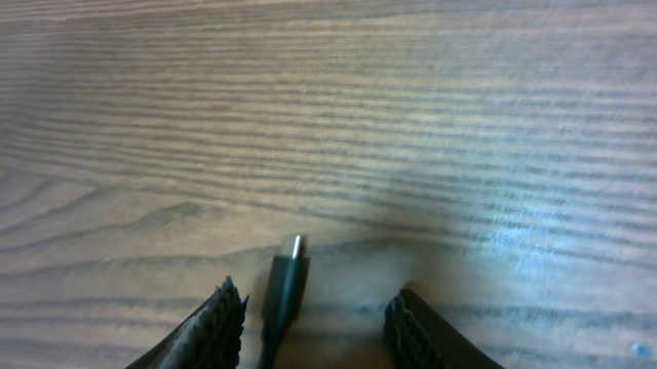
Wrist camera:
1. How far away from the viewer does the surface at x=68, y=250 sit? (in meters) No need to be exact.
0.14 meters
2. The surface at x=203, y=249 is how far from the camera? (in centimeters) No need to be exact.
12 centimeters
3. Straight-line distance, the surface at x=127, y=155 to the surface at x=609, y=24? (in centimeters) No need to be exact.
18 centimeters
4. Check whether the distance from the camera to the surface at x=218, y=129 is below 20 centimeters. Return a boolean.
true
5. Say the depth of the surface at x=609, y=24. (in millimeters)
102 millimeters
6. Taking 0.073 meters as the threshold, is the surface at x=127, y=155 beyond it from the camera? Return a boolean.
true
